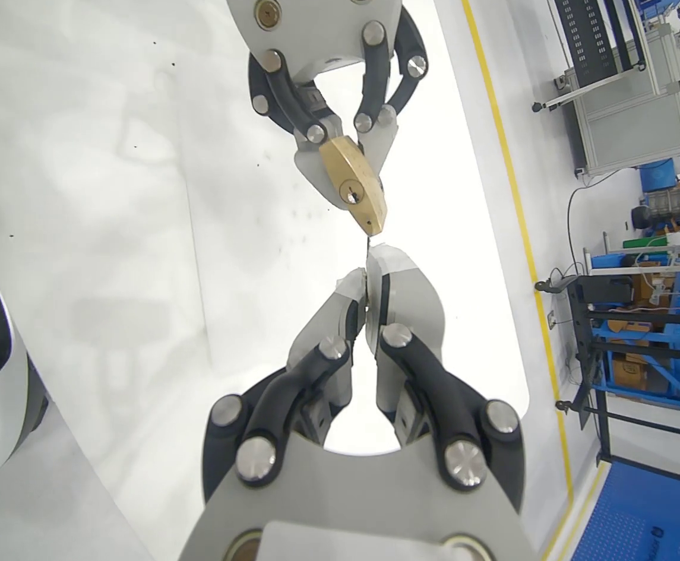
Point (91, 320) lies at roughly 224 mm from the camera.
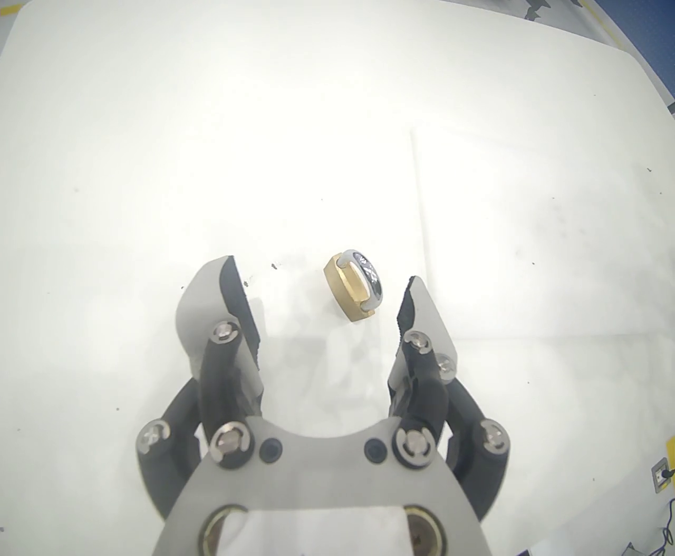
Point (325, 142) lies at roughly 220 mm from the camera.
